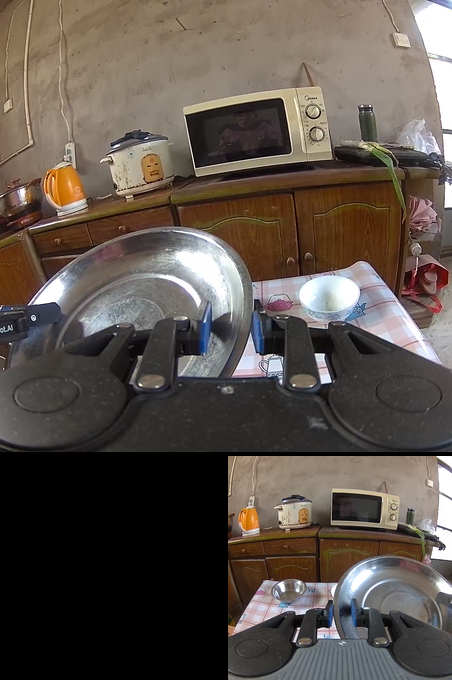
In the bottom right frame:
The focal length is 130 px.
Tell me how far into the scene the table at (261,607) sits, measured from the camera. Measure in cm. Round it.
It's 47 cm away.
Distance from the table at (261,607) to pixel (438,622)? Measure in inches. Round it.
Close to 24 in.
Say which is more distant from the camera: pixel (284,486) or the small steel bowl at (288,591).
Pixel (284,486) is deeper.
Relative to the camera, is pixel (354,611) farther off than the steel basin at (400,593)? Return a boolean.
false
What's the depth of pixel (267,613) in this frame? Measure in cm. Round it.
About 46 cm from the camera.
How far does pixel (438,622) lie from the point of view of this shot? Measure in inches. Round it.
Close to 6 in.
